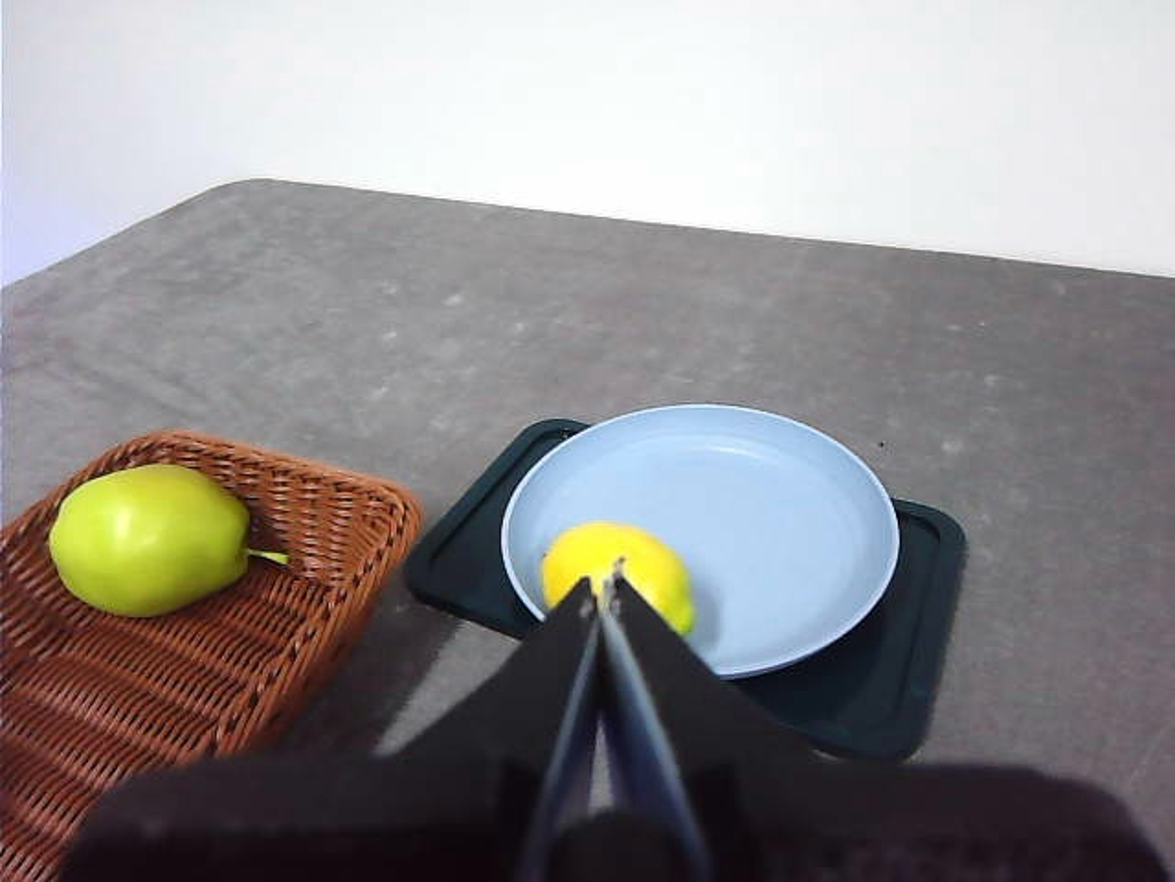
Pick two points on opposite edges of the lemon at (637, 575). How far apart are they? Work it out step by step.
Real size ≈ 7.1 cm
Opposite edges: (545, 557), (691, 586)
Apparent size = √((691 − 545)² + (586 − 557)²) = 149 px
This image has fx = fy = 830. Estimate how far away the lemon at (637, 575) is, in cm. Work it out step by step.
Depth = focal length × real size / apparent size = 830 × 7.1 / 149 = 39.6 cm
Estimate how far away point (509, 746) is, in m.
0.08
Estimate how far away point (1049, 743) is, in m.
0.35
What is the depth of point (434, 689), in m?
0.39
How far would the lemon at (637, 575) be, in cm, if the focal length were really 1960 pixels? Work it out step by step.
Depth = focal length × real size / apparent size = 1960 × 7.1 / 149 = 93.4 cm
